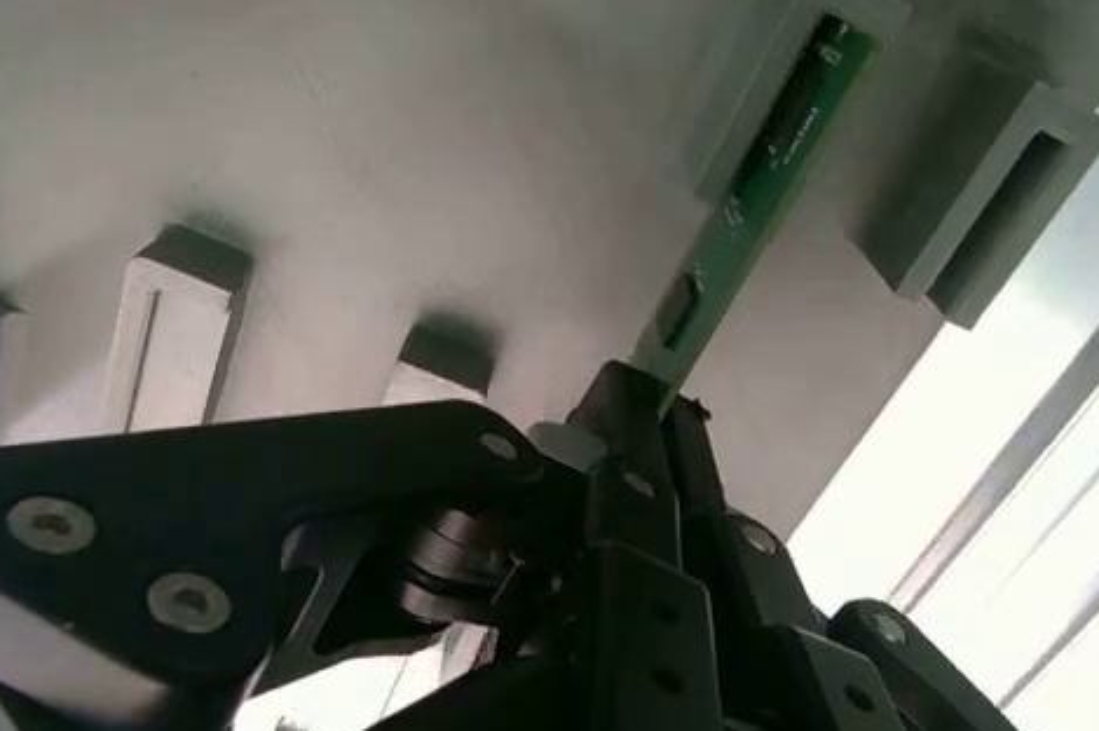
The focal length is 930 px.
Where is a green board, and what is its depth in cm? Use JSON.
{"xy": [734, 237], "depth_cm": 14.7}
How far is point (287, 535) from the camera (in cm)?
8.7
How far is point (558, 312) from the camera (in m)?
0.171
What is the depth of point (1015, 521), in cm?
20.4
